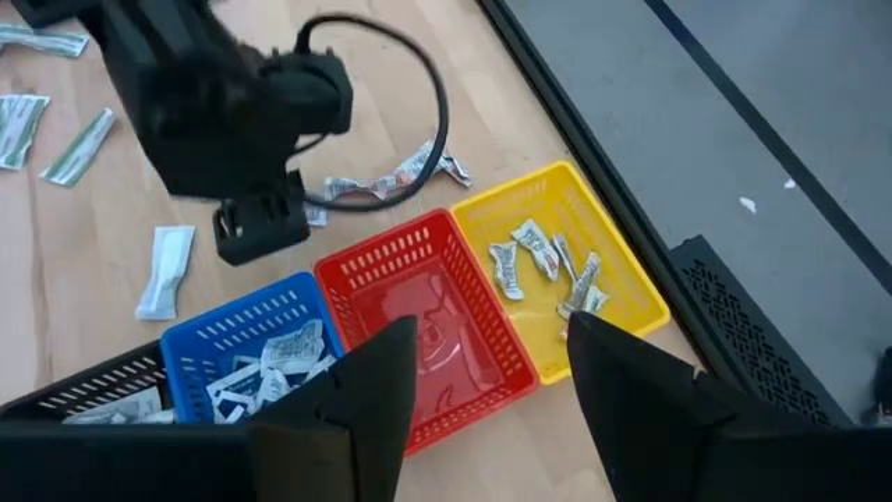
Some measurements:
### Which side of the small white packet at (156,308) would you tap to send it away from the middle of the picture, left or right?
right

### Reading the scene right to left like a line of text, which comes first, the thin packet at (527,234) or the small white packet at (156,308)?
the thin packet

